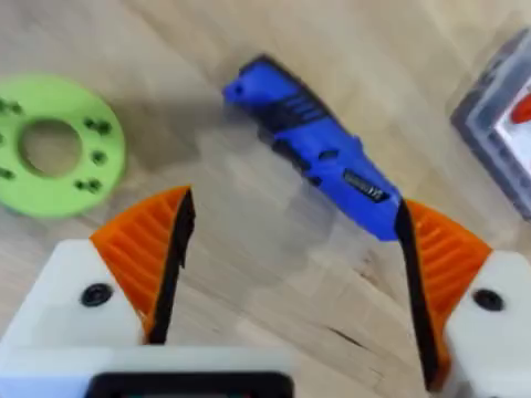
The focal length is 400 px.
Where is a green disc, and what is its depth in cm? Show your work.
Position in the image: (23, 100)
Edge pixels: (44, 74), (44, 216)
Span in the image = 216 - 74 = 142 px
Physical span ≈ 8.9 cm
Distance = focal length * physical span / span in the image = 400 * 8.9 / 142 = 25.1 cm
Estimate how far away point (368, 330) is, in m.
0.412
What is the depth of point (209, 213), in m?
0.325
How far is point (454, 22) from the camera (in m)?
0.392
